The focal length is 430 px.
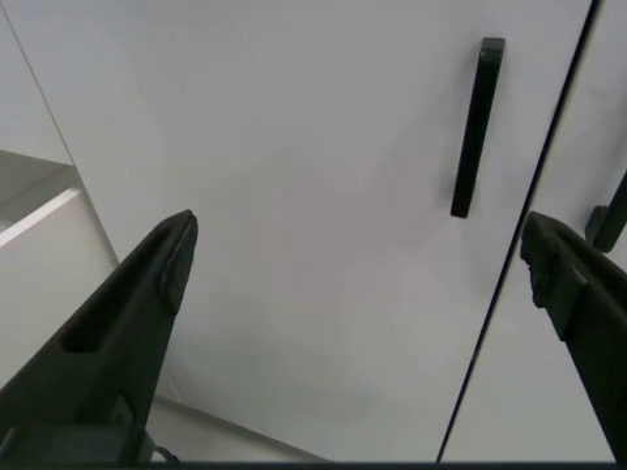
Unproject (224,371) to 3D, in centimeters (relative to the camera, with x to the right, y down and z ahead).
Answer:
(-11.5, 17.4, 54.6)

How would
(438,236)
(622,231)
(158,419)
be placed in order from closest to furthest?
1. (622,231)
2. (438,236)
3. (158,419)

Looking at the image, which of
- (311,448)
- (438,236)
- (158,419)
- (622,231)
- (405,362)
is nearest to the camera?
(622,231)

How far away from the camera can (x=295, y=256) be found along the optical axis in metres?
0.366

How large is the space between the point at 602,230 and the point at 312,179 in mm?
184

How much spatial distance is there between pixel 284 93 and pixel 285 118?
0.017 m

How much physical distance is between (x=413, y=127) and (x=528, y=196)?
0.280 ft

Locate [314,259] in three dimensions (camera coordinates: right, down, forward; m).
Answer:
(0.000, 0.021, 0.359)

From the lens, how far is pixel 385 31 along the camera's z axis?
23.0 centimetres

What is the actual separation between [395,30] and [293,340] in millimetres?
314

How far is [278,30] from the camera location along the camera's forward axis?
0.828 ft

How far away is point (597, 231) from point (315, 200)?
0.183 meters

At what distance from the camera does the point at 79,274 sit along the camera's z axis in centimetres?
47.3

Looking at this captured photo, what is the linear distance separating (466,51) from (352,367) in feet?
1.044

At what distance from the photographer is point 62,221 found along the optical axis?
1.437 feet

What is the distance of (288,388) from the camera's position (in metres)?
0.511

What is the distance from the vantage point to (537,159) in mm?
241

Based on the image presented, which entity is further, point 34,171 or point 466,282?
point 34,171

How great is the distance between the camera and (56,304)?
1.495 feet

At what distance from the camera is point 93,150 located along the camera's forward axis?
1.268 feet

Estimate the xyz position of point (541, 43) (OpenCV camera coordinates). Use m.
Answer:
(0.113, -0.096, 0.206)

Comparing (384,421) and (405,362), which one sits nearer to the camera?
(405,362)

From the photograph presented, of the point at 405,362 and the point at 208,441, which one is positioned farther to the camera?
the point at 208,441
